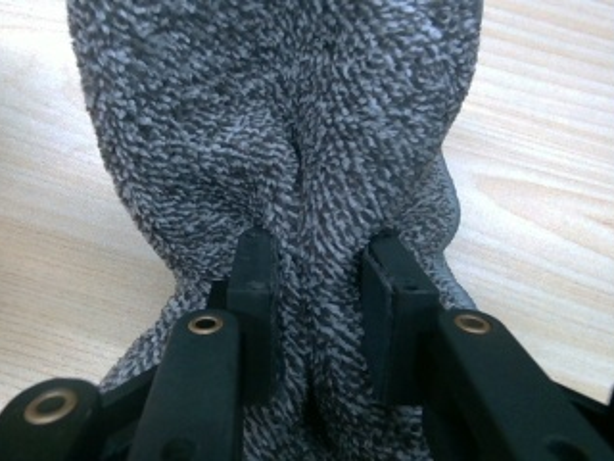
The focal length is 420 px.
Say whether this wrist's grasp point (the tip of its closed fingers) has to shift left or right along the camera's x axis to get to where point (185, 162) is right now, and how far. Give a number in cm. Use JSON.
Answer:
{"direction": "left", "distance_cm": 2.5}

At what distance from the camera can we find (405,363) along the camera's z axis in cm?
7.5

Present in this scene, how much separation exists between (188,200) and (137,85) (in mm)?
24

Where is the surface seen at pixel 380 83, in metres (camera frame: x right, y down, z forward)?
(0.014, -0.027, 0.079)

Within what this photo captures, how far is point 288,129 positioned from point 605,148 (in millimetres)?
159

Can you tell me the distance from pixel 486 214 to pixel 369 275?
0.100 metres

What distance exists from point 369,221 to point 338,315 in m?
0.020

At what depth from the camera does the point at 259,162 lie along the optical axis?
85 mm

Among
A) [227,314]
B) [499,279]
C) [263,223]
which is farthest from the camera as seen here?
[499,279]

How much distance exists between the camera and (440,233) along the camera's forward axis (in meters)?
0.112

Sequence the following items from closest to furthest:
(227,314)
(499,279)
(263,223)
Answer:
(227,314)
(263,223)
(499,279)

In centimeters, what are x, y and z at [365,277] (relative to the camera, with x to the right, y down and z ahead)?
(1.1, 0.9, 8.4)

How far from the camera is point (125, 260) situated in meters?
0.139

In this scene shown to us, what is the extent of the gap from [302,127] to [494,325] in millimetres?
50

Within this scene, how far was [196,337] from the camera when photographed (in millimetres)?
63

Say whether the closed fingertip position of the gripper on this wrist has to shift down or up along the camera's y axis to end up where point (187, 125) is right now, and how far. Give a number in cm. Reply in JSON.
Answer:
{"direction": "up", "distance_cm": 2.7}

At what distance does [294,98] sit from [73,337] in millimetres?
105

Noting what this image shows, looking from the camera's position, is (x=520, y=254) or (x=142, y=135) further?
(x=520, y=254)

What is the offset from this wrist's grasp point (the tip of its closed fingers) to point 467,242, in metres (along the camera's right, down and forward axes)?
(0.058, -0.002, 0.046)

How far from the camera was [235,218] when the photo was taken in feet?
0.295

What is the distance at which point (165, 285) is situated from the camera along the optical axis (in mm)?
138

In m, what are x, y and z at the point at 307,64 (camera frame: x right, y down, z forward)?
(0.000, -0.033, 0.082)

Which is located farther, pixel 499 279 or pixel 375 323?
pixel 499 279

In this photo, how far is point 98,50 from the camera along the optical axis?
7.4cm

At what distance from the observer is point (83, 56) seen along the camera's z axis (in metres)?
0.075

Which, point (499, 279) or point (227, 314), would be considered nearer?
point (227, 314)

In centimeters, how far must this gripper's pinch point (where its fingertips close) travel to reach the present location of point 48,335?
8.9
